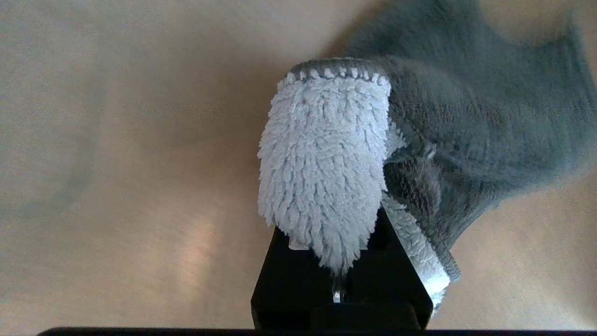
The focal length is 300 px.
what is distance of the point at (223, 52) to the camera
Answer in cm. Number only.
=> 15.7
